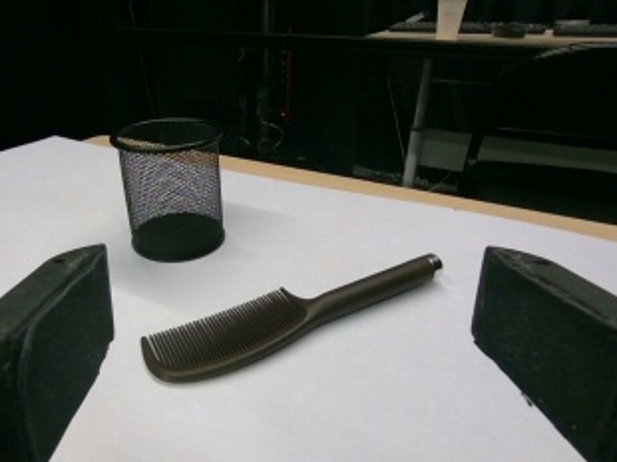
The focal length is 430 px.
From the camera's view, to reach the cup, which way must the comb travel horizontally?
Left
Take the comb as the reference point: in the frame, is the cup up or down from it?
Up
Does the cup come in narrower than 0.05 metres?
No
